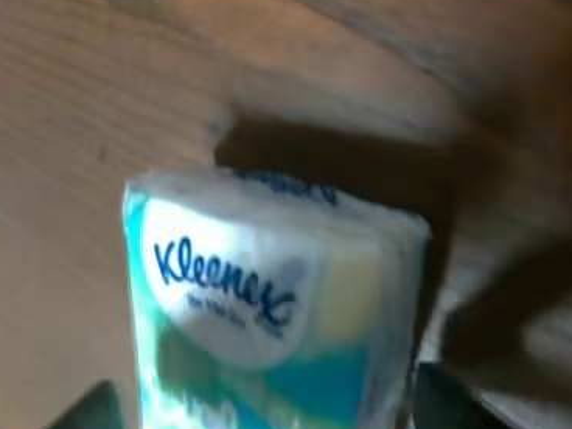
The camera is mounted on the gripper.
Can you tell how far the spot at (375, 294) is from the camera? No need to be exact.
0.08 metres
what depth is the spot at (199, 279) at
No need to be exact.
0.08 metres
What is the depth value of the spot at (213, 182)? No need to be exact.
0.09 metres
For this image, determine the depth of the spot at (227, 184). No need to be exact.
0.09 metres
